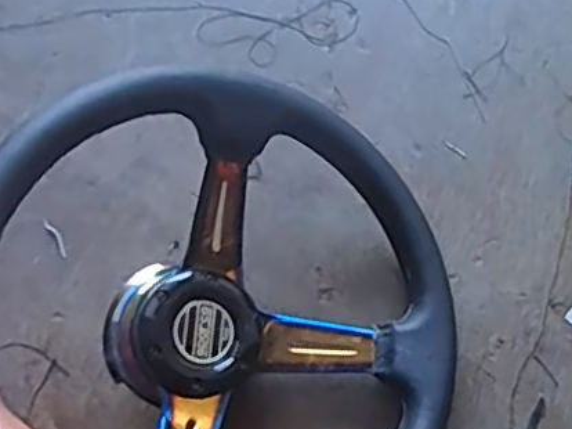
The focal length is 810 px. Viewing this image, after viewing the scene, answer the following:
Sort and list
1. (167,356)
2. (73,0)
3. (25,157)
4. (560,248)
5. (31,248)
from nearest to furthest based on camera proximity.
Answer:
1. (25,157)
2. (167,356)
3. (560,248)
4. (31,248)
5. (73,0)

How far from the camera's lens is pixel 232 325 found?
0.576 m

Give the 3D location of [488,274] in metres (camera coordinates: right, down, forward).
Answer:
(0.158, 0.047, 0.616)

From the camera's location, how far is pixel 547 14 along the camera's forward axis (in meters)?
0.676

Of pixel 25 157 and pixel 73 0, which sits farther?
pixel 73 0

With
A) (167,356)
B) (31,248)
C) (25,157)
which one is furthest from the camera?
(31,248)

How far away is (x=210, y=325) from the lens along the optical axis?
570 millimetres

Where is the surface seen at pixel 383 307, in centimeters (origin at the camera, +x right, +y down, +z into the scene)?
(7.6, 7.2, 61.9)

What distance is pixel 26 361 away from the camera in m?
0.648

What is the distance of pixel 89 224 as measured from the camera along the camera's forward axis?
0.683 meters

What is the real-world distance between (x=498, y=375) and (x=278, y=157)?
0.814 ft

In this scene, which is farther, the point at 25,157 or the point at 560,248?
the point at 560,248

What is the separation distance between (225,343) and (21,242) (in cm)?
20.8

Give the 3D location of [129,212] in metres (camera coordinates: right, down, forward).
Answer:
(-0.126, -0.002, 0.681)

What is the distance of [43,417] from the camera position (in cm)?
63.5

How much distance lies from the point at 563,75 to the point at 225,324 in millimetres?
346

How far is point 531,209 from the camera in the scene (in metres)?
0.626

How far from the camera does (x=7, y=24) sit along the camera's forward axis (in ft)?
2.462

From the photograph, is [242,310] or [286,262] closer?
[242,310]

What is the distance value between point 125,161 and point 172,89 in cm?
17.5

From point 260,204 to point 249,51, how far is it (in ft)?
0.461

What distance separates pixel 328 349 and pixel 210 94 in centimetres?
20.0

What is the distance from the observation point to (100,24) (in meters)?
0.739
